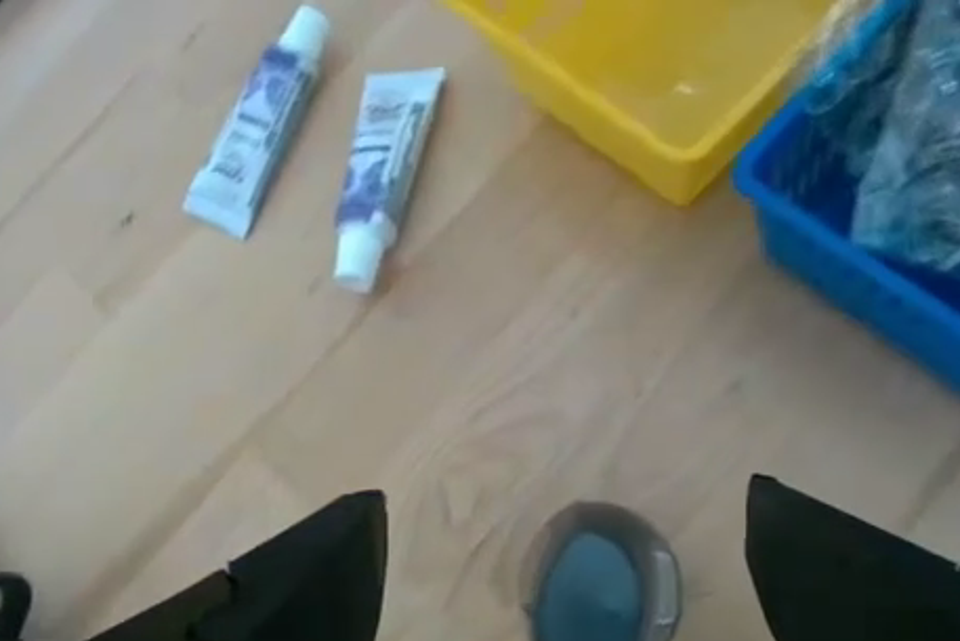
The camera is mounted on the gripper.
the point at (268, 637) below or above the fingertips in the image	below
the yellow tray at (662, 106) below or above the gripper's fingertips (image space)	above
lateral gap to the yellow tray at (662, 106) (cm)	right 5.1
